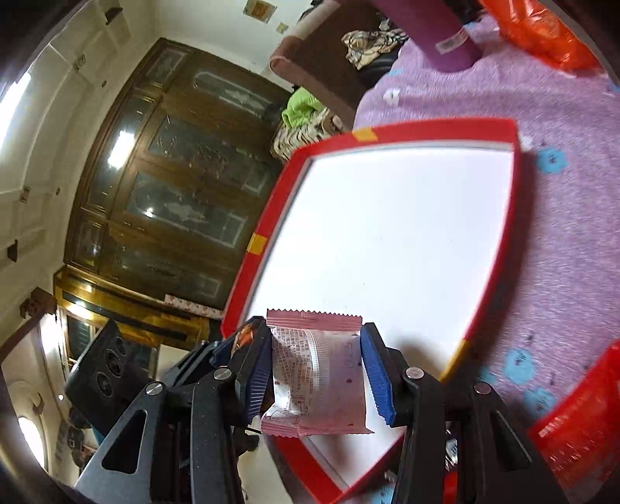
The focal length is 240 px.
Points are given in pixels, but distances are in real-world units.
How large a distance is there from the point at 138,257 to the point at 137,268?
147 mm

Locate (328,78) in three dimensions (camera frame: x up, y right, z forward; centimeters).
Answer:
(92.1, 6.1, 90.2)

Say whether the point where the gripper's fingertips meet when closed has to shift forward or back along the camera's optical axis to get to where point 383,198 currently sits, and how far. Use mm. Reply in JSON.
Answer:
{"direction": "forward", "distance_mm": 43}

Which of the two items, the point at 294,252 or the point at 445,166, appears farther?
the point at 294,252

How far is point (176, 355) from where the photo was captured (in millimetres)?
2708

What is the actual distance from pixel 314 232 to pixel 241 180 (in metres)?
2.870

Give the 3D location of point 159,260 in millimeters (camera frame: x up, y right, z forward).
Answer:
(87, -1979, 2542)

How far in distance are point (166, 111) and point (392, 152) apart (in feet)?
10.310

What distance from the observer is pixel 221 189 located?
2658 mm

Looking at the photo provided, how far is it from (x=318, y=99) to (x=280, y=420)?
137.0 centimetres

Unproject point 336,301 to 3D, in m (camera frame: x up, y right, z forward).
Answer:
(-0.026, 0.016, 0.178)

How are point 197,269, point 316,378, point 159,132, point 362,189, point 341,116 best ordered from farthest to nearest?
point 197,269
point 159,132
point 341,116
point 362,189
point 316,378

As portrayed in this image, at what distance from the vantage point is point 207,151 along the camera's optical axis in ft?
7.938

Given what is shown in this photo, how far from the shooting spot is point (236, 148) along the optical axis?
2569mm

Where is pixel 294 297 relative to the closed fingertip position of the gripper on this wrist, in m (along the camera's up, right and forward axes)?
(0.008, -0.022, 0.094)

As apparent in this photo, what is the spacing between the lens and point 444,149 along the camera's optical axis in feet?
0.440

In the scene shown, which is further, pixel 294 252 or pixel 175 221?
pixel 175 221

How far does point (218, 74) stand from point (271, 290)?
128.24 inches

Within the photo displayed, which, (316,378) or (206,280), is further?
(206,280)

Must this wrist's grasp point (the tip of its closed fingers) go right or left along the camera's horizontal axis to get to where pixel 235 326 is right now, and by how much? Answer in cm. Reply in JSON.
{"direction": "left", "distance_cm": 11.0}

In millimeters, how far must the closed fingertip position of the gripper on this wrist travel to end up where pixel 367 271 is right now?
60

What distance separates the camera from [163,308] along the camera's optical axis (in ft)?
8.612

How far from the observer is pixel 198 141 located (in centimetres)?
232.1

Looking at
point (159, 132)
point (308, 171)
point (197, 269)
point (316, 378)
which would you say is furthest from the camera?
point (197, 269)

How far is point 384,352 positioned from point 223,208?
299.8 cm

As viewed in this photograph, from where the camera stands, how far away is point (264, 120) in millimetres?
2581

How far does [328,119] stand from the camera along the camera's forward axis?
1287mm
